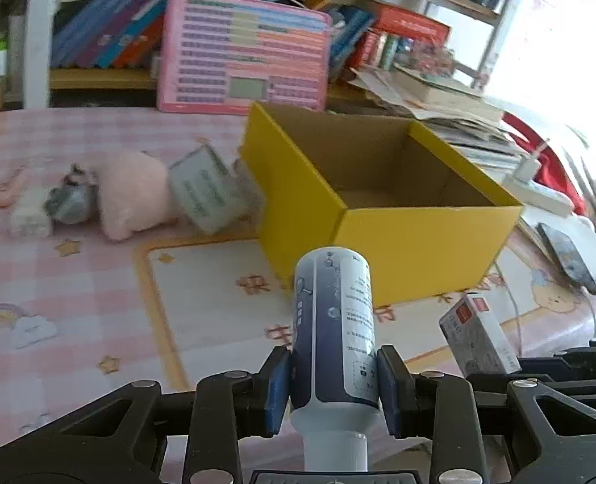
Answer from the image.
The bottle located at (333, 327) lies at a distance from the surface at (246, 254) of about 0.29 metres.
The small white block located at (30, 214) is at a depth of 0.35 metres.
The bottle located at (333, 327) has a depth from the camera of 0.14 metres.
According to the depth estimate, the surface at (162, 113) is 0.66 metres from the camera.
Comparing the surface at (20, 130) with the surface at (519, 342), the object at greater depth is the surface at (20, 130).
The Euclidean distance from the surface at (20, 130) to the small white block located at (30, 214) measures 0.27 metres.
